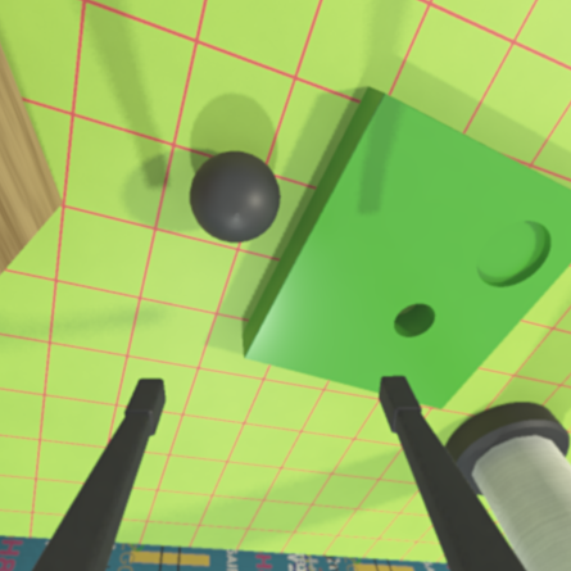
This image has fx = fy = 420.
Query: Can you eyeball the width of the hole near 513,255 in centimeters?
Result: 3.9
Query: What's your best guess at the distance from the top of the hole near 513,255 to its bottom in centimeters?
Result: 0.5
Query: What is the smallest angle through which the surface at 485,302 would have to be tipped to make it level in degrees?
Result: 0
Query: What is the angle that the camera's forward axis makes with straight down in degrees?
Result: 33
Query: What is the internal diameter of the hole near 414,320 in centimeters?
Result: 2.3
